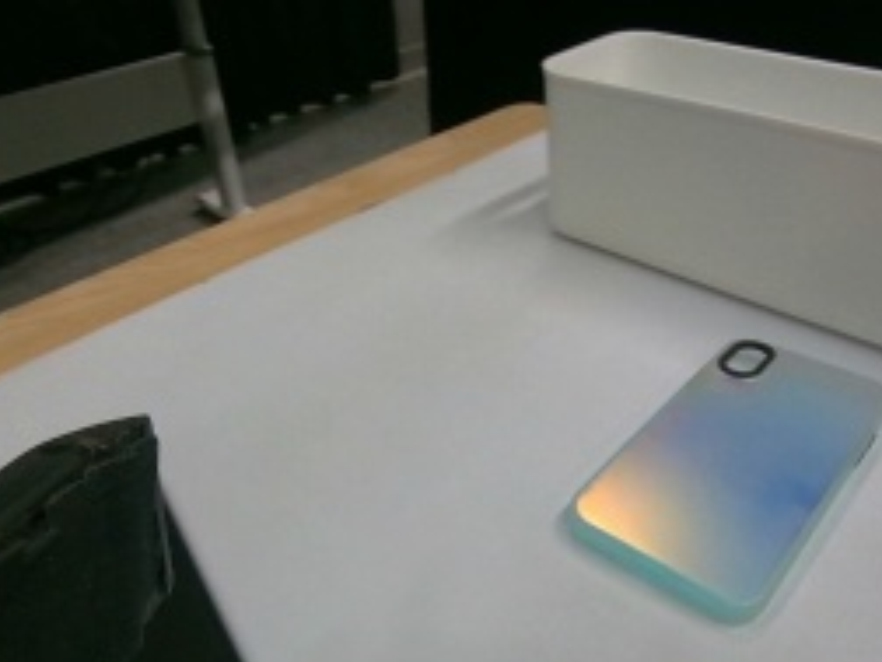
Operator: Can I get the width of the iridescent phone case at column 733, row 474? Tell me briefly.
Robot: 7.6 centimetres or so.
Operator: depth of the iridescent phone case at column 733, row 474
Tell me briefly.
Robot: 28.8 centimetres.
